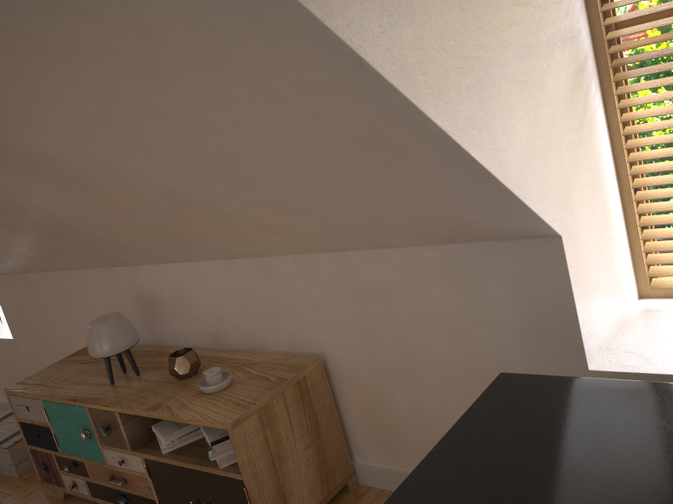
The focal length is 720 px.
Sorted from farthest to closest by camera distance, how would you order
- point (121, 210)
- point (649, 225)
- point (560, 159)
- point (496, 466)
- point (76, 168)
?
point (121, 210)
point (649, 225)
point (76, 168)
point (560, 159)
point (496, 466)

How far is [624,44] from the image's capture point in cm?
251

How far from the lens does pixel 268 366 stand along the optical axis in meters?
3.08

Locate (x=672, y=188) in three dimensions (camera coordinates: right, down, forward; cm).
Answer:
(119, -23, 259)

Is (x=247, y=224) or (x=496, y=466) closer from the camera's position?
(x=496, y=466)

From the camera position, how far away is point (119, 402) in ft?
10.3

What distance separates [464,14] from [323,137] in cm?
48

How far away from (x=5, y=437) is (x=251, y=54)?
11.7 feet

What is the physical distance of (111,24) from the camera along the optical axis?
5.04 ft

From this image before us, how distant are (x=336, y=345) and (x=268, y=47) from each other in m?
1.72

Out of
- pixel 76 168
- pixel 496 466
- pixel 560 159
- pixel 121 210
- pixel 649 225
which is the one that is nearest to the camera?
pixel 496 466

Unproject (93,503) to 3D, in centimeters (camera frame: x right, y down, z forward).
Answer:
(-124, 128, 365)

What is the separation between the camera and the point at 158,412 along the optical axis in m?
2.90

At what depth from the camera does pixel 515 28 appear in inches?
82.3

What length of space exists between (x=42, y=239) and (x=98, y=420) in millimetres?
946

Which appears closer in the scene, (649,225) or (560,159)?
(560,159)

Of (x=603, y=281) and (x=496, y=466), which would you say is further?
(x=603, y=281)

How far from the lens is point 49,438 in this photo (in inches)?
142

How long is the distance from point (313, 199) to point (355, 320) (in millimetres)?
741

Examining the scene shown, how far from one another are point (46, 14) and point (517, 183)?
129cm

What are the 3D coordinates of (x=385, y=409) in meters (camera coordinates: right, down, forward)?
(0.20, 0.65, 2.98)

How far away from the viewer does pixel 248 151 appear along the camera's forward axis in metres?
2.06

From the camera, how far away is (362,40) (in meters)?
1.50
